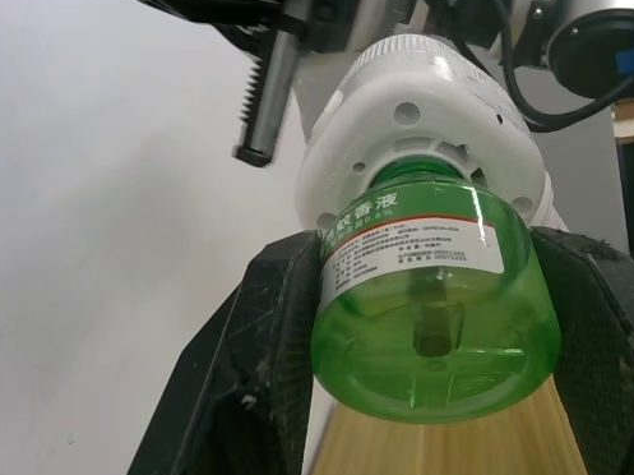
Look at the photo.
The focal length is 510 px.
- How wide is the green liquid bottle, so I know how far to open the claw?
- 3.5 cm
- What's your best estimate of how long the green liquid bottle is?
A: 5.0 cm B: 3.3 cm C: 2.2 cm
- A
